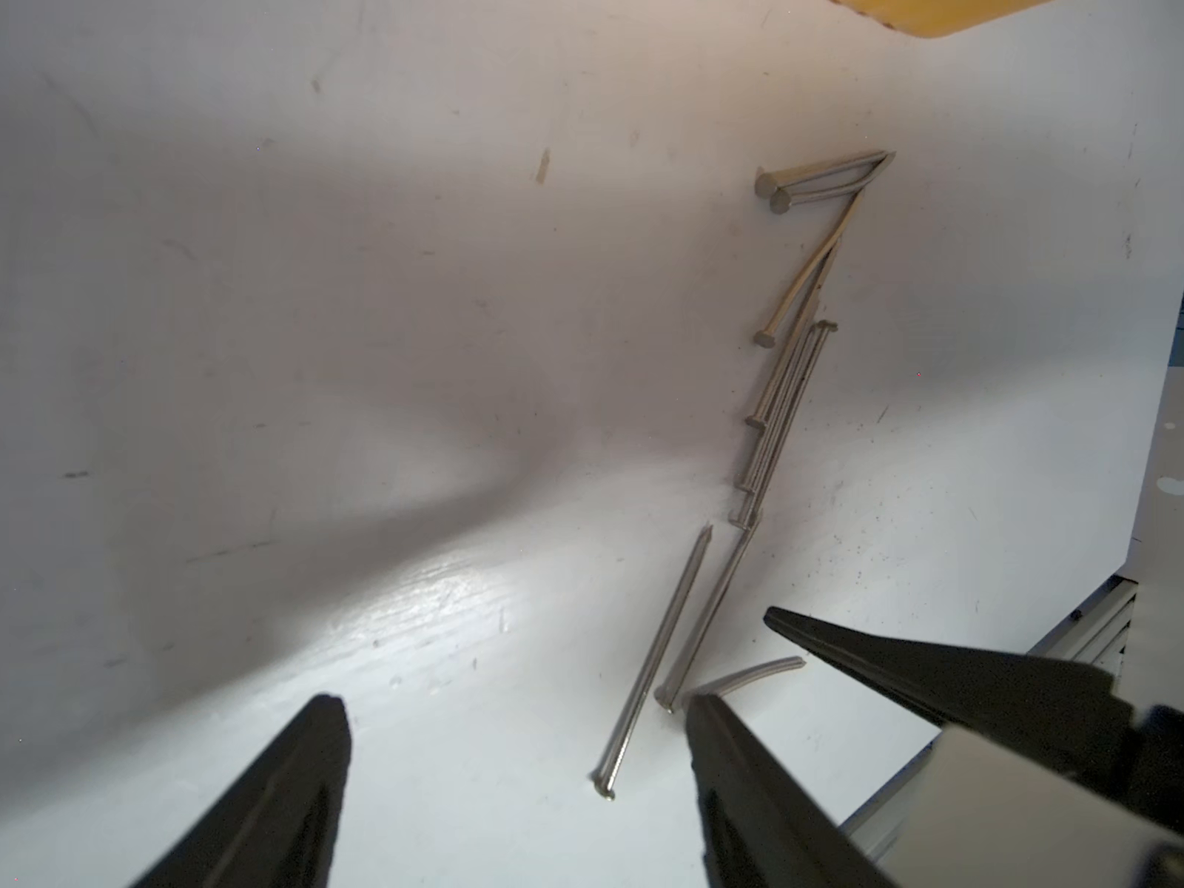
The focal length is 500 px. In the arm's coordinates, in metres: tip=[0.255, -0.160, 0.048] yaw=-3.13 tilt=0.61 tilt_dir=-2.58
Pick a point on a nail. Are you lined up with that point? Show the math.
Nail: at (606, 772)
Where the gripper would land, going straight down: (448, 624)
Offset right in the image ≈ 0.053 m
Offset up in the image ≈ -0.064 m
Image right, in the arm's axes = (cos(yaw), sin(yaw)) = (cos(-3.13), sin(-3.13)) = (-1.000, -0.012)
Image up, in the arm's axes = (-sin(yaw), cos(yaw)) = (0.012, -1.000)
Move = offset right × image right + offset up × image up = 0.053 × (-1.000, -0.012) + (-0.064) × (0.012, -1.000) = (-0.054, 0.063) m
Goal = tip + move = (0.255, -0.160) + (-0.054, 0.063) = (0.201, -0.097) m
Length of the move = √((-0.054)² + 0.063²) = 0.083 m
Lined up (within 0.02 m)? 0.083 ≥ 0.02, so no
